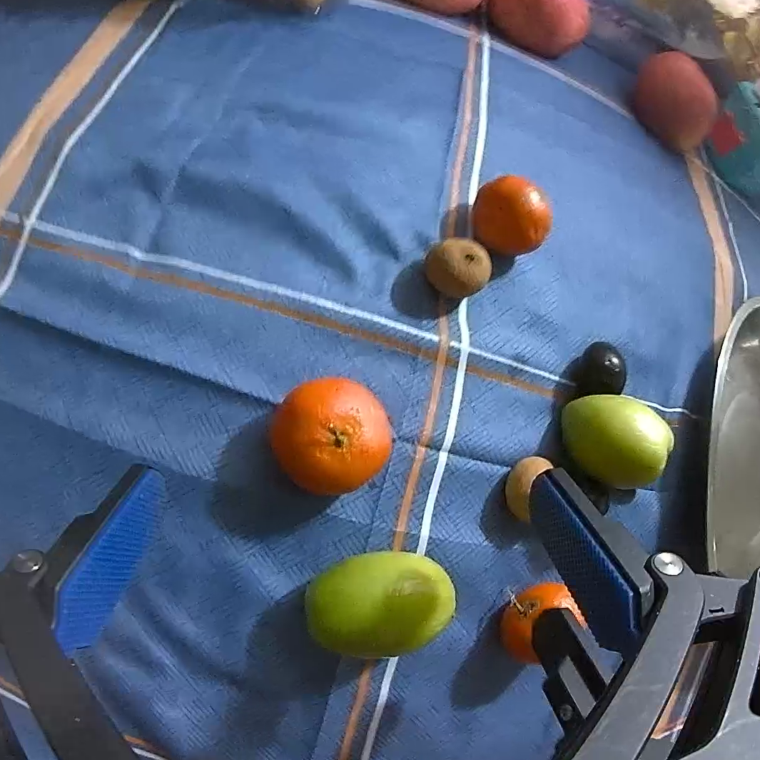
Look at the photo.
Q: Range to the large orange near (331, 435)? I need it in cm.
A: 13.1 cm.
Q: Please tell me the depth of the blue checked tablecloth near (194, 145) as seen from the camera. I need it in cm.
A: 18.0 cm.
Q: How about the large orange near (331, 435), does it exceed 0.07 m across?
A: No.
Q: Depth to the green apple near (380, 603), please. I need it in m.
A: 0.118 m.
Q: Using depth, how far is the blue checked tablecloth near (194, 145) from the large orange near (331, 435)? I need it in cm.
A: 14.4 cm.
